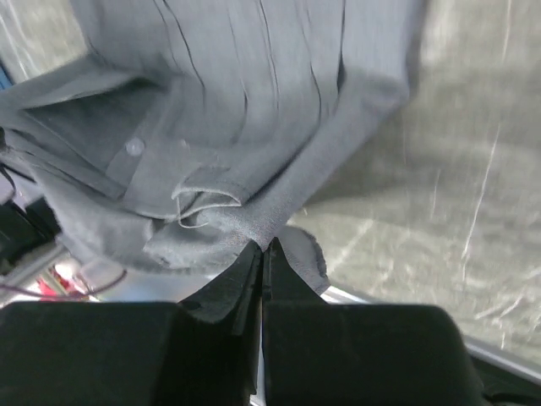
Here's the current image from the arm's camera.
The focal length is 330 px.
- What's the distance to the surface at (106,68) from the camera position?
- 24.3 centimetres
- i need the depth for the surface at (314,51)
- 16.8 centimetres
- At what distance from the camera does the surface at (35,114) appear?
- 20.9 centimetres
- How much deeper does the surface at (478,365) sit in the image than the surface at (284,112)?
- 6.3 centimetres
